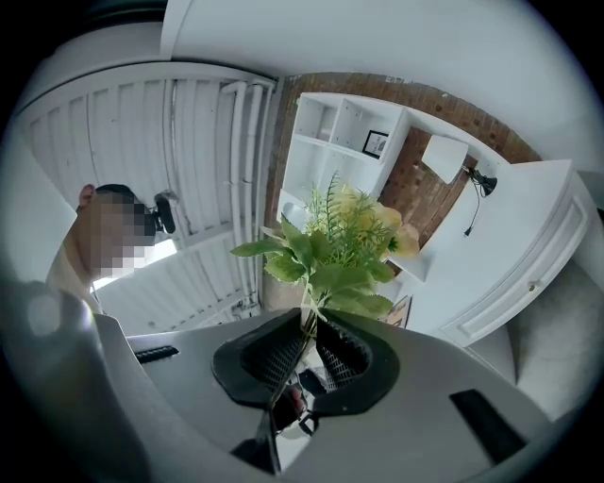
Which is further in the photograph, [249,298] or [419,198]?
[249,298]

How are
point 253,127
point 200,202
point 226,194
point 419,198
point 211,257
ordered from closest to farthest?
point 419,198, point 253,127, point 200,202, point 226,194, point 211,257

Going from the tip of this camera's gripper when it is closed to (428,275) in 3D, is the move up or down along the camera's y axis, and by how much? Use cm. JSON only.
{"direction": "down", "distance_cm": 13.8}

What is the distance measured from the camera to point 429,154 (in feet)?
1.479

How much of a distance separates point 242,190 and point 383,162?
1.377 meters

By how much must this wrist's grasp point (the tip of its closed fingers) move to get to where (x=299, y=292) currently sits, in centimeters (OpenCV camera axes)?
(-10.3, 71.7, 185.1)

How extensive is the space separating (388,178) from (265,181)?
130.1cm

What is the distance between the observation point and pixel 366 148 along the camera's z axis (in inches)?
29.55

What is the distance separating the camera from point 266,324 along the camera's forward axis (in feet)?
0.259

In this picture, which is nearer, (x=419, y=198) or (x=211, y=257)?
(x=419, y=198)

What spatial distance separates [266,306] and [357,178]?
10.552 ft

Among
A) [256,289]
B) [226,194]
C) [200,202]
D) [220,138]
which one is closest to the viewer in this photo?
[220,138]

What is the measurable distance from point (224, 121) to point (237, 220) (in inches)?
43.52

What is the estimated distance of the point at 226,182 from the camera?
1.299 metres

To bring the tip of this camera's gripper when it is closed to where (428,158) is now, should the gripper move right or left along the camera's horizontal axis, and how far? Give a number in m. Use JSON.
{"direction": "right", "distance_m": 0.553}

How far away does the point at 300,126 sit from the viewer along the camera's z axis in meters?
0.779

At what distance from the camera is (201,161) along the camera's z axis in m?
1.194

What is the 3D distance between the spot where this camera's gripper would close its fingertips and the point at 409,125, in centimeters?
95.9

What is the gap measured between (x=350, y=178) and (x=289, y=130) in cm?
80.3

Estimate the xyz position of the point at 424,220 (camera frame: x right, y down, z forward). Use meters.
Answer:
(0.729, -0.117, 0.742)

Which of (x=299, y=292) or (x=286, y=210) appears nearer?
(x=286, y=210)

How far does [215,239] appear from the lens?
1.661m

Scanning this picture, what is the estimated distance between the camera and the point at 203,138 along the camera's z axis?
1.064m

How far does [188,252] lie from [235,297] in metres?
1.702

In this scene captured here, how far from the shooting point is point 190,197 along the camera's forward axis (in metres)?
1.306

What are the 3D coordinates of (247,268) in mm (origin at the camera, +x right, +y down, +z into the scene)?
(-1006, 497, 2279)

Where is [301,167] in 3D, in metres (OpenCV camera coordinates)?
(-0.044, -0.541, 1.011)
